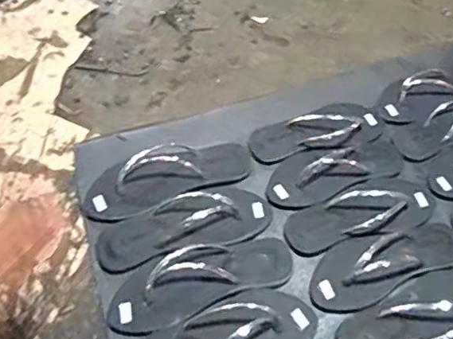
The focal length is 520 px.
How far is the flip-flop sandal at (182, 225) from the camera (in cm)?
75.6
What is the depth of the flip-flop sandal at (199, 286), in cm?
70.6
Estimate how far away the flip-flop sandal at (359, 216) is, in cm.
79.7
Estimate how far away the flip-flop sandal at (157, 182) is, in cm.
81.3
